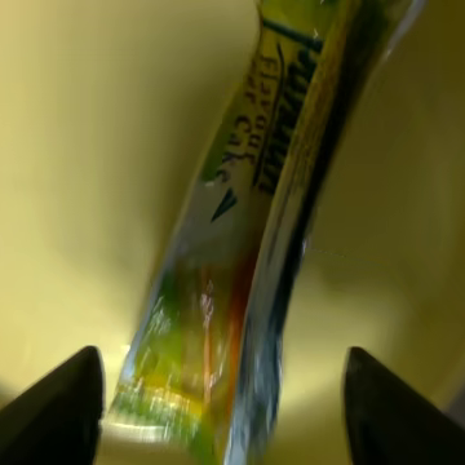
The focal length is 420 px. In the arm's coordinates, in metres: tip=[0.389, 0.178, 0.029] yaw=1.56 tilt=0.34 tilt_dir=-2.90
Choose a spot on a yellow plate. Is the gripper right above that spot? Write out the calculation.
Yellow plate: at (13, 115)
Going straight down, the gripper lands at: (226, 341)
Error right in the picture ~ -0.066 m
Error up in the picture ~ 0.065 m
Picture right, in the arm's axes = (cos(yaw), sin(yaw)) = (cos(1.56), sin(1.56)) = (0.011, 1.000)
Picture up, in the arm's axes = (-sin(yaw), cos(yaw)) = (-1.000, 0.011)
Move = error right * picture right + error up * picture up = -0.066 * (0.011, 1.000) + 0.065 * (-1.000, 0.011) = (-0.066, -0.065) m
Goal = tip + move = (0.389, 0.178) + (-0.066, -0.065) = (0.323, 0.113) m
Distance to move = sqrt((-0.066)**2 + (-0.065)**2) = 0.093 m
Lined up (within 0.02 m)? 0.093 >= 0.02, so no
